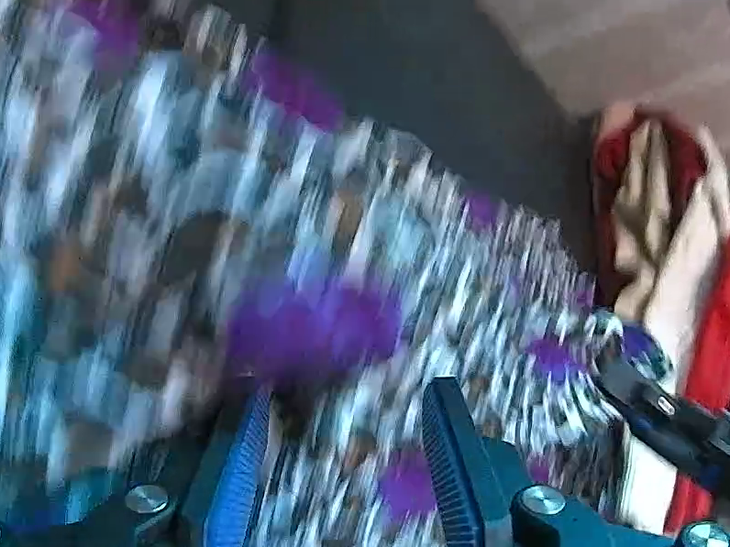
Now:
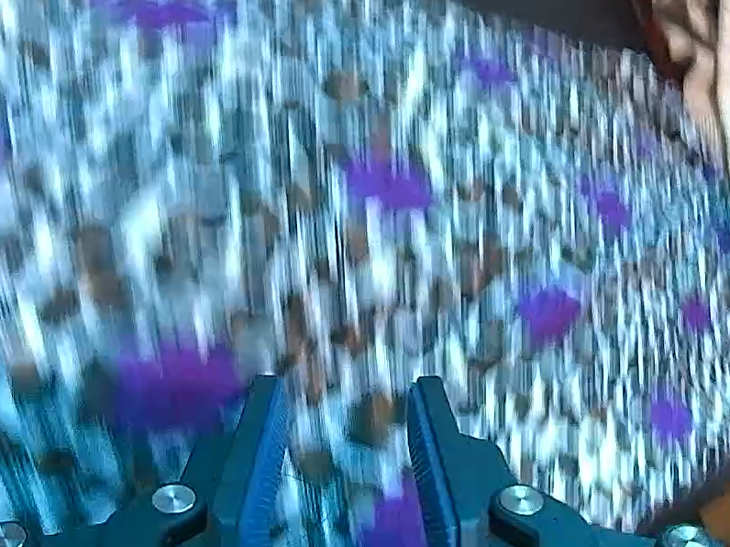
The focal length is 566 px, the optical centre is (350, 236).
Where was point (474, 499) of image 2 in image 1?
on the gripper
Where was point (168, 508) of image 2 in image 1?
on the gripper
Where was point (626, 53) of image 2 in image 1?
[575, 256]
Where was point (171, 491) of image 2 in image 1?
on the gripper
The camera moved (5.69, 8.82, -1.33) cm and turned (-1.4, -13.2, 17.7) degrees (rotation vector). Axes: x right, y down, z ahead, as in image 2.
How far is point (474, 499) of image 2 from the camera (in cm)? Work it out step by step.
Same point in image 1: it moves with the camera, so can't triangulate
Depth by eye ≈ 8.1 cm
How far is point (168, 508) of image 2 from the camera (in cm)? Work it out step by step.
Same point in image 1: it moves with the camera, so can't triangulate
Depth by eye ≈ 7.5 cm
